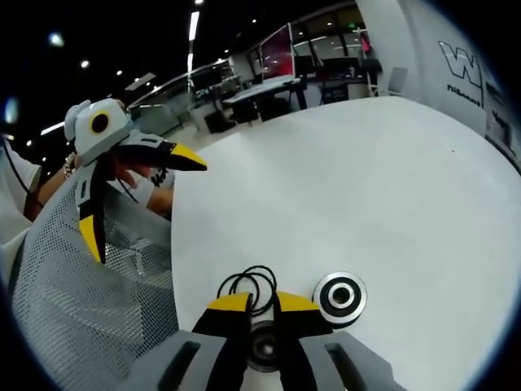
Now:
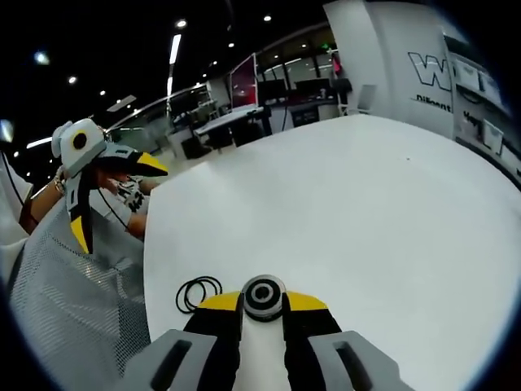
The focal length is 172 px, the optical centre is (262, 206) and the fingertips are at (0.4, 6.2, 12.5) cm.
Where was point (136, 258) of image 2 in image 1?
[160, 240]
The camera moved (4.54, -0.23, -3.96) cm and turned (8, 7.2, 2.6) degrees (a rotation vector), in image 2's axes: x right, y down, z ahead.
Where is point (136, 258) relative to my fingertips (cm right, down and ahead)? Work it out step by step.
In image 1: (160, 240)
Lens distortion: too large to triangulate
Depth by eye ~ 23.9 cm
Right of the camera ~ -22.7 cm
Down from the camera ~ 9.3 cm
Offset = (right, down, depth) - fingertips = (-22.7, 9.3, 23.9) - (0.4, 6.2, 12.5) = (-23.1, 3.1, 11.4) cm
Between the fingers? no
